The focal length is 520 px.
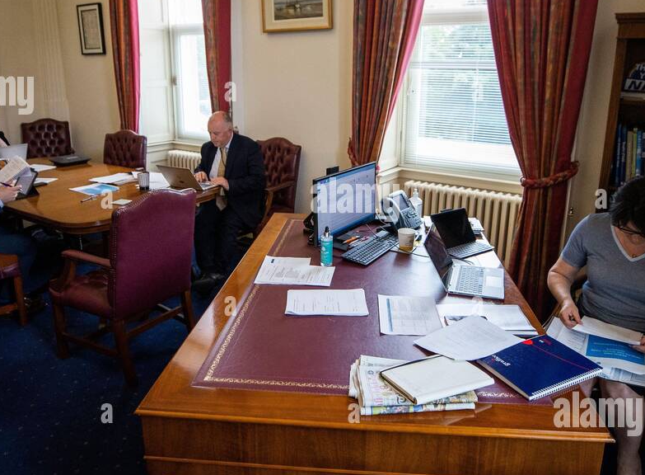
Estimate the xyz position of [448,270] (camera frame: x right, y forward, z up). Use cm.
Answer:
(53, 212, -14)

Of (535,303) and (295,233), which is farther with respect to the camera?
(535,303)

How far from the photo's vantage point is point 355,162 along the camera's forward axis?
3.96 m

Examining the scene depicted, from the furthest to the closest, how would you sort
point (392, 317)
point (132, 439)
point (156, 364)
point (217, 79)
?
point (217, 79) → point (156, 364) → point (132, 439) → point (392, 317)

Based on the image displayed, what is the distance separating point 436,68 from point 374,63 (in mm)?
473

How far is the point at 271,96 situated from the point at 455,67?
1.58 metres

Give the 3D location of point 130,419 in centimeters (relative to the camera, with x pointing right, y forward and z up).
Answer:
(-91, 257, -87)

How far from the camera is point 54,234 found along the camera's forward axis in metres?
4.53

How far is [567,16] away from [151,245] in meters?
2.60

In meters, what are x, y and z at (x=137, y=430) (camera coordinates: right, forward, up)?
(-0.85, 2.48, -0.89)

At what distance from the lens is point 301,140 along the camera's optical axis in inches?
173

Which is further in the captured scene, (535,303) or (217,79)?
(217,79)

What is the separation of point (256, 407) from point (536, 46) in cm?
266

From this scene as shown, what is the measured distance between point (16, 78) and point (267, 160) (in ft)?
11.1

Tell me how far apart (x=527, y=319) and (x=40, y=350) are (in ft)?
9.21

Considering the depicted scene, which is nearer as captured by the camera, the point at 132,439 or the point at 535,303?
the point at 132,439

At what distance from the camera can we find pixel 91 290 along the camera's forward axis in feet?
9.44

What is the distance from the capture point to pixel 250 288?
2.07m

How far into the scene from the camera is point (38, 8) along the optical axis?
5921 mm

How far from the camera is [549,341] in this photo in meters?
1.58

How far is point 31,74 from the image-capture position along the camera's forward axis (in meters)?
6.01

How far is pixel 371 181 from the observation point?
280 centimetres

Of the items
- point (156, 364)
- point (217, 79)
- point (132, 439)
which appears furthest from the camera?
point (217, 79)
